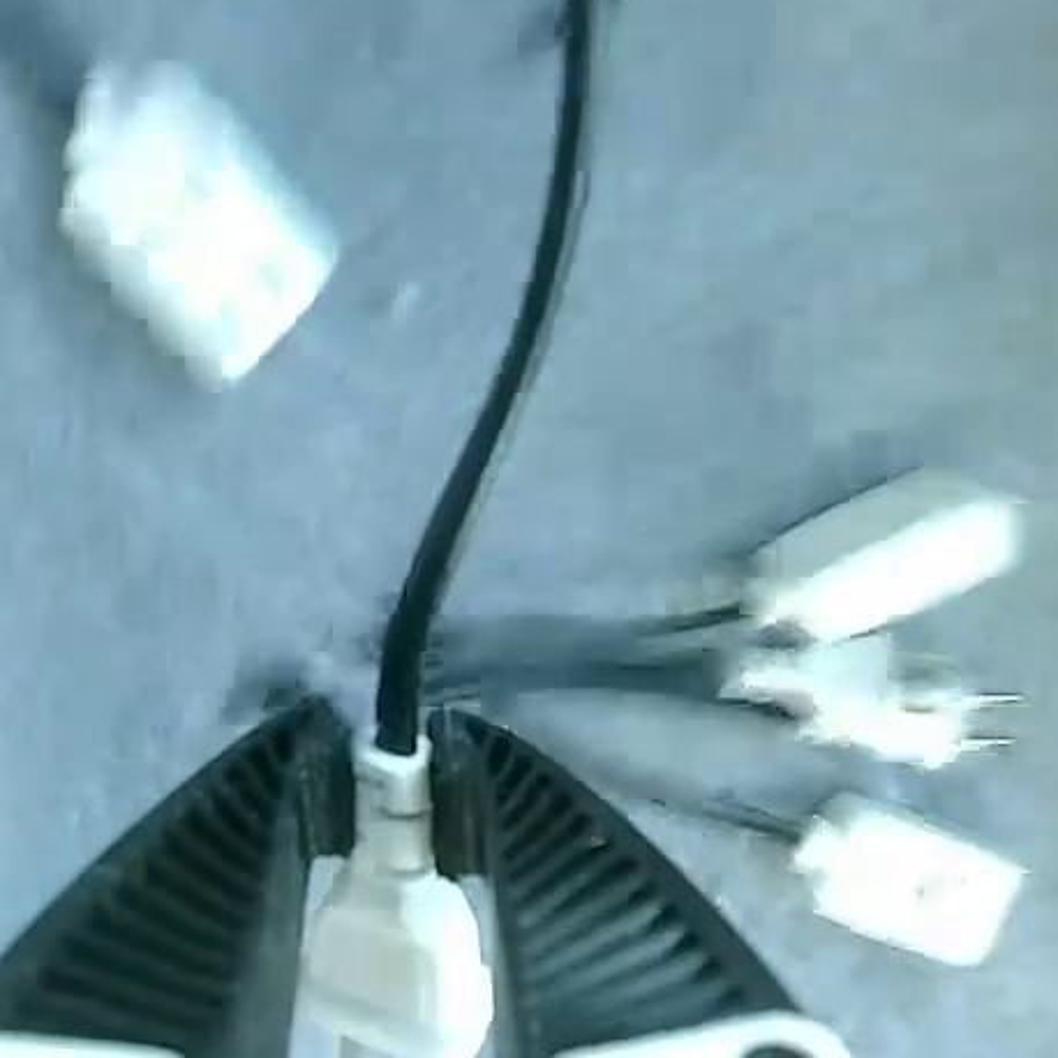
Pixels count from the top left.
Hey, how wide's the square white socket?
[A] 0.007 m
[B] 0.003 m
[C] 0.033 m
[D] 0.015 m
[C]

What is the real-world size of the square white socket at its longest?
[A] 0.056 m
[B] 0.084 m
[A]

